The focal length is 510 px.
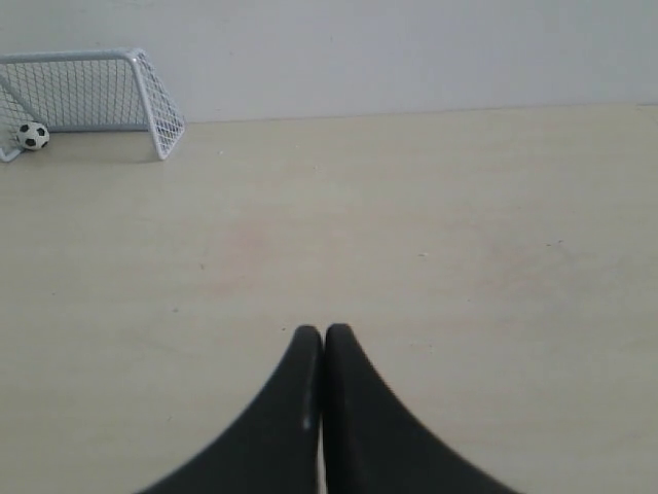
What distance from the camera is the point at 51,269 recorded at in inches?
17.27

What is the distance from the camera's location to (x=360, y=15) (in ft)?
1.90

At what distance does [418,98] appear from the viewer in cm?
64.1

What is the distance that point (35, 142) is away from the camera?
0.62 meters

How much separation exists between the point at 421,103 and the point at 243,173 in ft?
0.82

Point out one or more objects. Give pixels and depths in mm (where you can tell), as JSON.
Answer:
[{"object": "ball", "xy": [34, 137], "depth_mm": 615}, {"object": "goal net", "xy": [77, 56]}]

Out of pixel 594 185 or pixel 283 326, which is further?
pixel 594 185

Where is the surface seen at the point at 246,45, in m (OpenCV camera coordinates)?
(-0.097, -0.213, 0.605)

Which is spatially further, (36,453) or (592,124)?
(592,124)

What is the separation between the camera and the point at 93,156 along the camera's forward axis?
0.61 m

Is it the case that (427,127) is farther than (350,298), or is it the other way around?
(427,127)

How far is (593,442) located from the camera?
28.6 centimetres

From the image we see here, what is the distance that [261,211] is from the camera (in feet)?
1.61

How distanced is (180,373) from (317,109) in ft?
1.34

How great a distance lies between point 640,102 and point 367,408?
70.0 cm

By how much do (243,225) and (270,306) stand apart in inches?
4.47

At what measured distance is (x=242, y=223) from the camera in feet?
1.57

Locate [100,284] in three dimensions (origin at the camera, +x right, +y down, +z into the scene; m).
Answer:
(-0.186, 0.048, 0.419)
